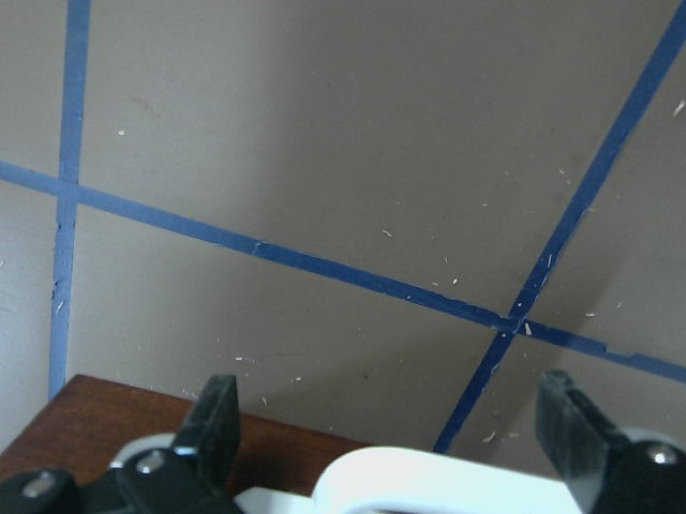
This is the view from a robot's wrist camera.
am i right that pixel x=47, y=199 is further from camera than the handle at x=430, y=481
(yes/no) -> yes
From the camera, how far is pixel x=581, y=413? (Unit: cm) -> 11.5 centimetres
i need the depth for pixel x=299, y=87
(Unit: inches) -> 8.7 inches
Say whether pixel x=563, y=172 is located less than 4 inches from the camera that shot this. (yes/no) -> no
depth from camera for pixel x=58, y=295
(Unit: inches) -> 11.0 inches
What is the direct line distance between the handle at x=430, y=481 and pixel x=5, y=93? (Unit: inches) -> 9.8 inches
